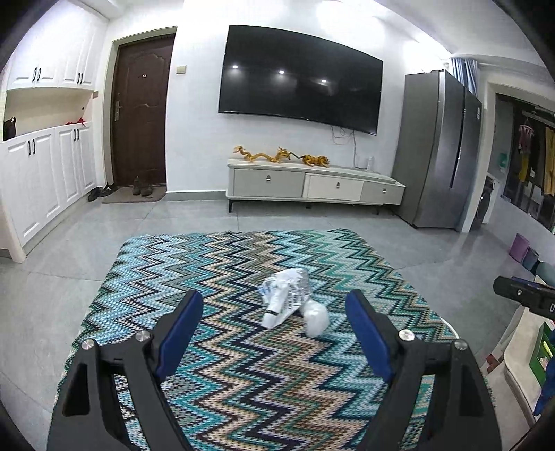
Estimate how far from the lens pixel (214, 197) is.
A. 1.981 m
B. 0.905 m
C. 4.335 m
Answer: A
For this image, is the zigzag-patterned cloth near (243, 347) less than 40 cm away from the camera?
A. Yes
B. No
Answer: A
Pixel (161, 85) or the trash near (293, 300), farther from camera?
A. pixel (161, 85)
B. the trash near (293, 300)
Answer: A
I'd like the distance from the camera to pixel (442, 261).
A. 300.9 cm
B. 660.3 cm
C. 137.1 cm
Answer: C
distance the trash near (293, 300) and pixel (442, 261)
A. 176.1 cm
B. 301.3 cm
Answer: A
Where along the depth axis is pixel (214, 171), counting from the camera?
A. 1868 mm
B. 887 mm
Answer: A
